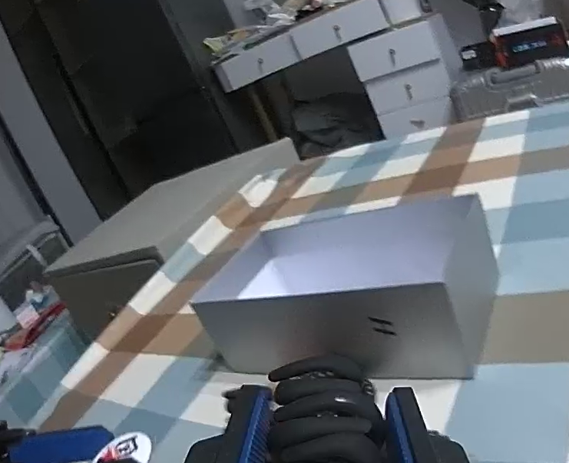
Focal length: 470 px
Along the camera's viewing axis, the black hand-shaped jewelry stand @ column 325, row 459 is 0.100 m out.
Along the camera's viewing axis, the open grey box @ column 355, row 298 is 0.239 m out.
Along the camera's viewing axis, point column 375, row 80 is 1.783 m out.
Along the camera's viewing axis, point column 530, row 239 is 0.314 m out.
